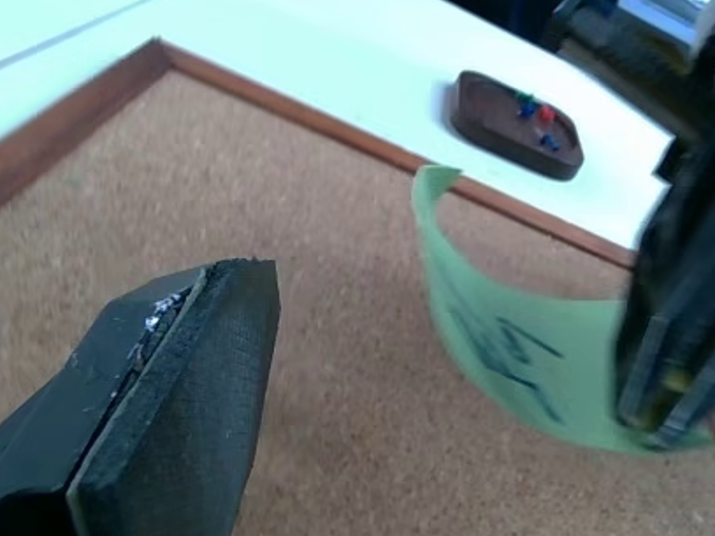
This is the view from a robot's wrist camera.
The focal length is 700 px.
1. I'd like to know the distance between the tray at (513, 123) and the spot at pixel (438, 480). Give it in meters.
Approx. 0.292 metres.
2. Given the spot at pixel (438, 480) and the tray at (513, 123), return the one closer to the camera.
The spot at pixel (438, 480).
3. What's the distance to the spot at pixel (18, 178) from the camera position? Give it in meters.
Approx. 0.231 metres.
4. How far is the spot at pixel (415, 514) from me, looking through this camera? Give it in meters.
Approx. 0.188 metres.
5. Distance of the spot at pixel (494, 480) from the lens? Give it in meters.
Approx. 0.207 metres.
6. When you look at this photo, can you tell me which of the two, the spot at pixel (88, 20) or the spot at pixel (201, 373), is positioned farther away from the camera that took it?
The spot at pixel (88, 20).
